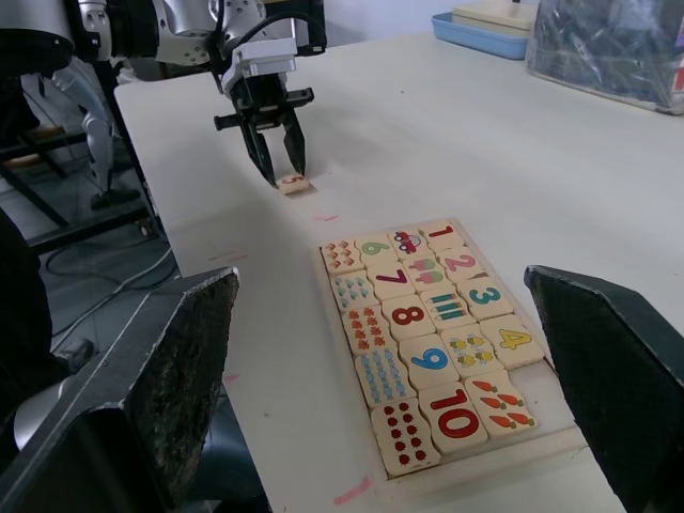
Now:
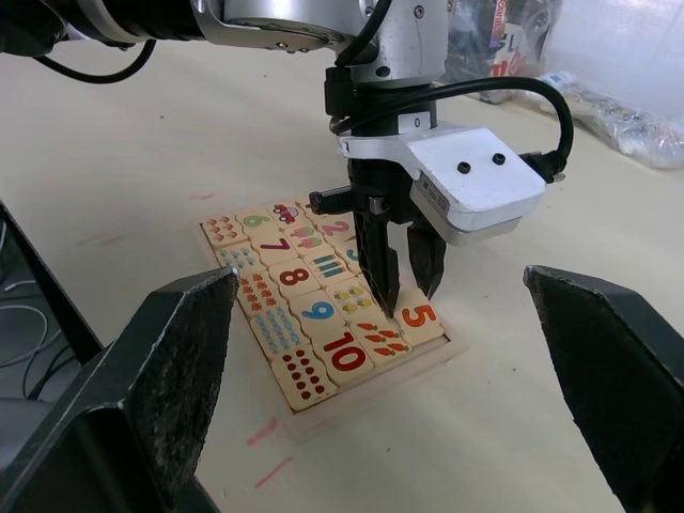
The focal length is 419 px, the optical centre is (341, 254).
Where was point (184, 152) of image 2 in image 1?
[313, 171]
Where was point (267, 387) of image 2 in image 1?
[364, 440]
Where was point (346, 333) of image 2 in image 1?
[459, 391]
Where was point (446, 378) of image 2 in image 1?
[580, 471]
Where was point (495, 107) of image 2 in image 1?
[677, 119]
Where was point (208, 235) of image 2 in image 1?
[326, 261]
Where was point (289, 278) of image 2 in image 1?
[402, 316]
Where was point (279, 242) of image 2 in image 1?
[396, 273]
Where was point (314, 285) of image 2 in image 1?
[429, 328]
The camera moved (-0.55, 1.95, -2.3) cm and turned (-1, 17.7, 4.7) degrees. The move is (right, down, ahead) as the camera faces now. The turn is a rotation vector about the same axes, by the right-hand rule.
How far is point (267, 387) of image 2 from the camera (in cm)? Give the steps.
In image 1: (364, 440)
Lens distortion: small
Without the rotation = (364, 440) rotated by (1, -17.7, -4.7) degrees = (248, 439)
Shift in y = 439 - 387 = 52 px
Pixels from centre = 439 - 254 = 185 px
Depth = (focal length × move down - pixels from centre × move ahead) / shift = (419 × 1.95 - 185 × (-2.3)) / 52 = (817.05 - (-425.5)) / 52 = 1242.55 / 52 = 23.9 cm
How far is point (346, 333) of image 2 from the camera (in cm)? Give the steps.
In image 1: (459, 391)
Lens distortion: small
Without the rotation = (459, 391) rotated by (1, -17.7, -4.7) degrees = (336, 373)
Shift in y = 373 - 333 = 40 px
Pixels from centre = 373 - 254 = 119 px
Depth = (focal length × move down - pixels from centre × move ahead) / shift = (419 × 1.95 - 119 × (-2.3)) / 40 = (817.05 - (-273.7)) / 40 = 1090.75 / 40 = 27.3 cm
